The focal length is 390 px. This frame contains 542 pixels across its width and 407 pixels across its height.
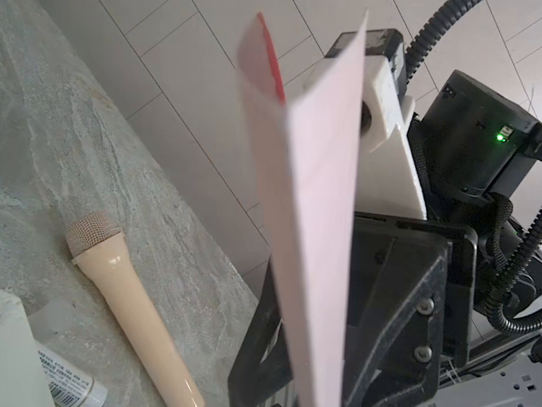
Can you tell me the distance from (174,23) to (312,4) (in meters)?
0.217

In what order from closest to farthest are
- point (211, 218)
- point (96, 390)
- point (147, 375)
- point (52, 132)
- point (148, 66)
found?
point (96, 390) < point (147, 375) < point (52, 132) < point (148, 66) < point (211, 218)

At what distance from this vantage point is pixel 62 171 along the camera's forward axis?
18.01 inches

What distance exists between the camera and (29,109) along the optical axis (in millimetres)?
459

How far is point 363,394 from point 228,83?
0.574m

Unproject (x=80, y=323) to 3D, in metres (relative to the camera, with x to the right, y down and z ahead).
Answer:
(-0.170, 0.101, 0.388)

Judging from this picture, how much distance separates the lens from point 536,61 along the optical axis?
578 millimetres

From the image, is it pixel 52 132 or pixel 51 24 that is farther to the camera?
pixel 51 24

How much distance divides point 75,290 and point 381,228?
0.330 metres

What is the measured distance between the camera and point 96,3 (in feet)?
2.048

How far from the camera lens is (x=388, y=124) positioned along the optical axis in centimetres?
15.1

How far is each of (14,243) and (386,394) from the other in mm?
343

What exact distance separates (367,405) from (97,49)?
66.3 centimetres

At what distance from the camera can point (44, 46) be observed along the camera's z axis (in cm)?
53.3

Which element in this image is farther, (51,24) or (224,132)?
(224,132)

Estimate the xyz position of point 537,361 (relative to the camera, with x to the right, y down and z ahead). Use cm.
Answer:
(29.7, 16.3, 41.8)

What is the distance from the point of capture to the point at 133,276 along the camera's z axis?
0.413 meters

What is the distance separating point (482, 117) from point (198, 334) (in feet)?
1.400

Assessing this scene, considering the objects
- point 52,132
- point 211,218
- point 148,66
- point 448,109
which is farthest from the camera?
point 211,218

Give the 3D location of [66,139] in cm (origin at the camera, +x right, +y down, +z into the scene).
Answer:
(-23.6, -7.2, 48.6)

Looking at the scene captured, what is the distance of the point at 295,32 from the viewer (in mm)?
604

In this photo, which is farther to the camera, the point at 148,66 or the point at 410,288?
the point at 148,66

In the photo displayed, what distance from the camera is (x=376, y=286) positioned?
154mm
